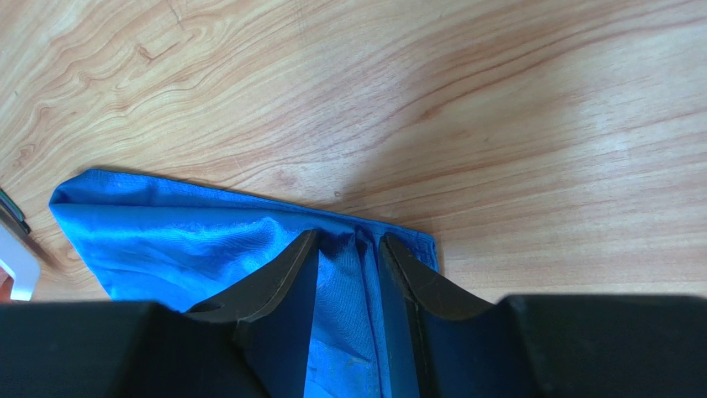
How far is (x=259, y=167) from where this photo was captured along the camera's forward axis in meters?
0.162

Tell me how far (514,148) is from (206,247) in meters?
0.158

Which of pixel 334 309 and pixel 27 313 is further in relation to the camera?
pixel 334 309

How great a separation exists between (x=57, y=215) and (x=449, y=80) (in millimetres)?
254

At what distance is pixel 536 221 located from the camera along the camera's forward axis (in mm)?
120

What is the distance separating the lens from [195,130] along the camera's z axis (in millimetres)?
167

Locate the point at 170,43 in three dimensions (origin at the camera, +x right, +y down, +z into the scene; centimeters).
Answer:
(-7.5, -6.4, 14.7)

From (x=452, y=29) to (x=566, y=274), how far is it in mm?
92

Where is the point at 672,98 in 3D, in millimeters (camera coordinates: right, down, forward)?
(82, -25, 89)

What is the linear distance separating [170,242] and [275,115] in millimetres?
108

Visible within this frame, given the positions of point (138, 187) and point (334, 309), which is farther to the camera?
point (138, 187)

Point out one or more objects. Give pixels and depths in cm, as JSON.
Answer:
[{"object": "napkin", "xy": [191, 241], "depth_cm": 19.1}]

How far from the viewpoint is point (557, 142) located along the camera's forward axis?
0.345 feet

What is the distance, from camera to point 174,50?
14.8 centimetres

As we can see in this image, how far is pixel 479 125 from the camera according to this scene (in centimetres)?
11.2

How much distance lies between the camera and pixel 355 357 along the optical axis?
186mm

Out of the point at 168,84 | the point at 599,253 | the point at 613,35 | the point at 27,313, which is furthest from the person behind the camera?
the point at 168,84

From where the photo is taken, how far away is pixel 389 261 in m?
0.108
